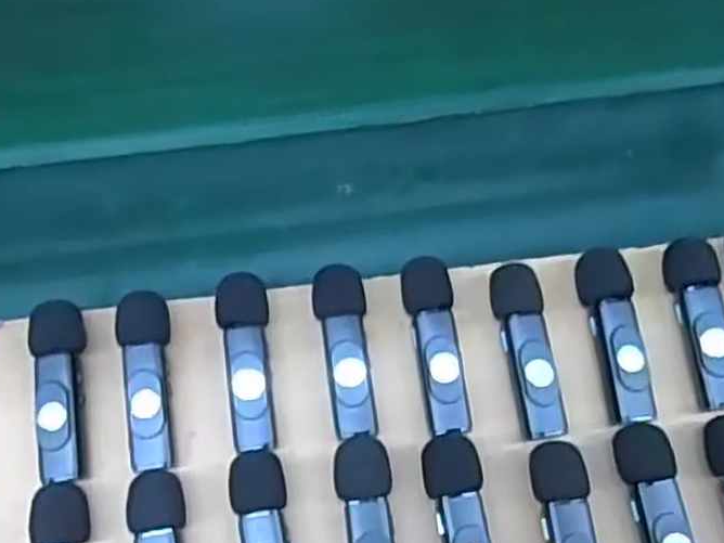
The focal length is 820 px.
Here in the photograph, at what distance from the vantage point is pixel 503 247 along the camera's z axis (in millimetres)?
327

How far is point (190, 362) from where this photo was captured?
302 millimetres

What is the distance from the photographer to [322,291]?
307 mm

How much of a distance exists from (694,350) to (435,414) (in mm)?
100

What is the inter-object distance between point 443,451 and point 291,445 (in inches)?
2.18

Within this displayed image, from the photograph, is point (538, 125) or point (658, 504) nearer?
point (658, 504)

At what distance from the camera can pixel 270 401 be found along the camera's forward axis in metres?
0.290

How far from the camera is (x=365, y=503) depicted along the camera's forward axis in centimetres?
28.0

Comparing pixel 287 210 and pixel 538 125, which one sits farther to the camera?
pixel 538 125

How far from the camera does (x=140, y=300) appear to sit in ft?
0.979

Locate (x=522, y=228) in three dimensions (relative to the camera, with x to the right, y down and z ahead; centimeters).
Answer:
(6.5, -1.7, 33.3)

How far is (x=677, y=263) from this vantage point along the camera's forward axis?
320 mm

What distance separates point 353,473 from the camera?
28.3 centimetres

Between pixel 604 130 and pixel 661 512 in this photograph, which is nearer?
pixel 661 512

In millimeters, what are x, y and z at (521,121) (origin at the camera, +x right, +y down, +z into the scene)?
(70, -66, 364)

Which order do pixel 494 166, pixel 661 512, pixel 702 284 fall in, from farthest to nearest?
pixel 494 166 → pixel 702 284 → pixel 661 512

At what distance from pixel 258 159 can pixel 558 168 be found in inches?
5.03

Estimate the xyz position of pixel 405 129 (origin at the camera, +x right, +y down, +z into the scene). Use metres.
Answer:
(0.019, -0.062, 0.360)

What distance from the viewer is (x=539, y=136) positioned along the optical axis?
1.185 feet

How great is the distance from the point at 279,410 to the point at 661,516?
5.38 inches

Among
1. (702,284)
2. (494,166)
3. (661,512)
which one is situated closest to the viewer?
(661,512)

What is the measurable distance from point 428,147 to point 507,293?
79mm

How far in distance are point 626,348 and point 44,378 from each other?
0.209 metres
